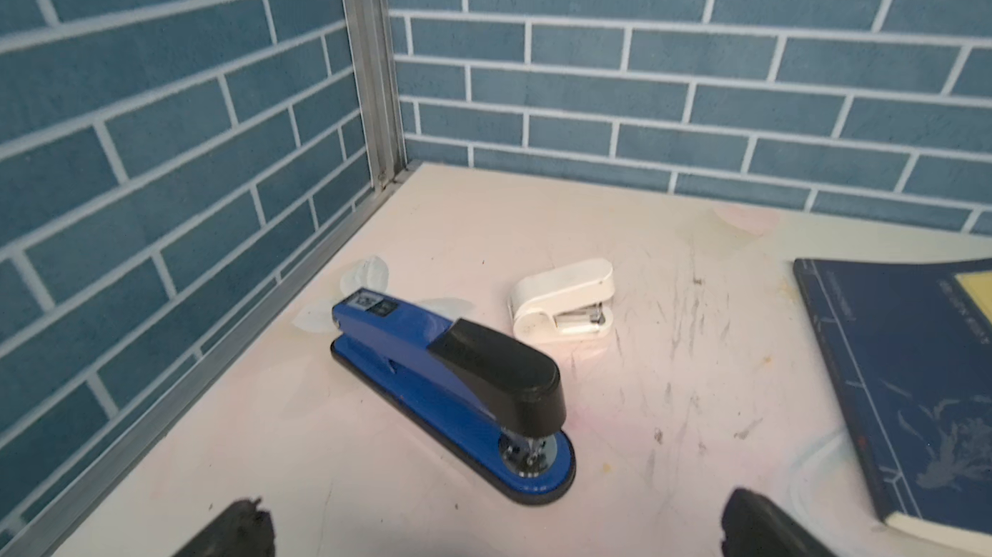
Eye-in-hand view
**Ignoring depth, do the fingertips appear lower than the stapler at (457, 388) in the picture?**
Yes.

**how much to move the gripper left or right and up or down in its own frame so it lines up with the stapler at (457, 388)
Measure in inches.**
It's 0.7 in to the left and 2.8 in down.

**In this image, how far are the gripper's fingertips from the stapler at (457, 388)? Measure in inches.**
Around 5.0 in, I'd say.

